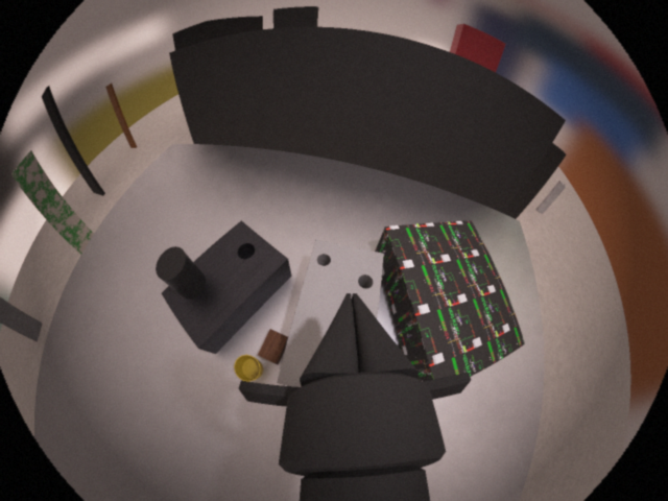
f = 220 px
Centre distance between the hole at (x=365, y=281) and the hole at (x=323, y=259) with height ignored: 0.061 m
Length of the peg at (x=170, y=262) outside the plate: 0.063 m
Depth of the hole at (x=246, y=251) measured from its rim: 0.029 m
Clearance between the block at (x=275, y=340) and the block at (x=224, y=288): 0.041 m
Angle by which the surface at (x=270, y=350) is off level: 0°
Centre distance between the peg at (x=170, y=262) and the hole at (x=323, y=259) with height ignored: 0.197 m
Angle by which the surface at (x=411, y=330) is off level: 90°
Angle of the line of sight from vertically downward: 33°
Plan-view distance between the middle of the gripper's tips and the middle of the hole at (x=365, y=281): 0.069 m
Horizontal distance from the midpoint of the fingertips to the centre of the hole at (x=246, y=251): 0.175 m
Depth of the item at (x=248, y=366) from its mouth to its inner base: 0.026 m
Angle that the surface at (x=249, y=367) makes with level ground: 0°
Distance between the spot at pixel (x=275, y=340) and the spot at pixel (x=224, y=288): 0.100 m
